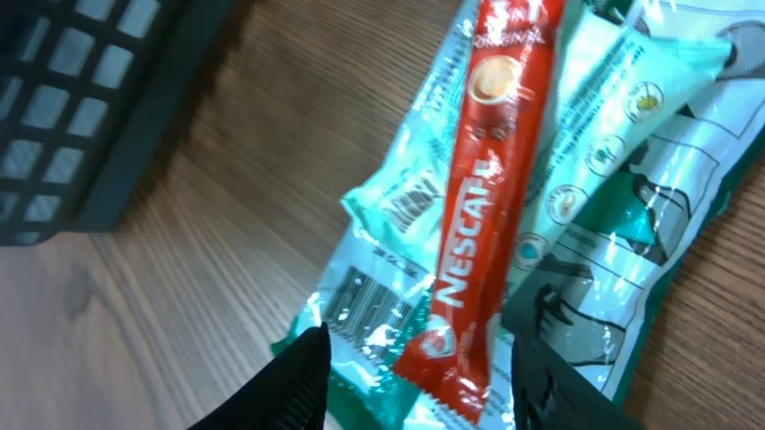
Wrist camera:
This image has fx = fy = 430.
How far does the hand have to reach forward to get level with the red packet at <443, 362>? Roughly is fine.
0.03 meters
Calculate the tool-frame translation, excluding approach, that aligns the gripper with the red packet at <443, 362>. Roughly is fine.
0.01 meters right, 0.03 meters down
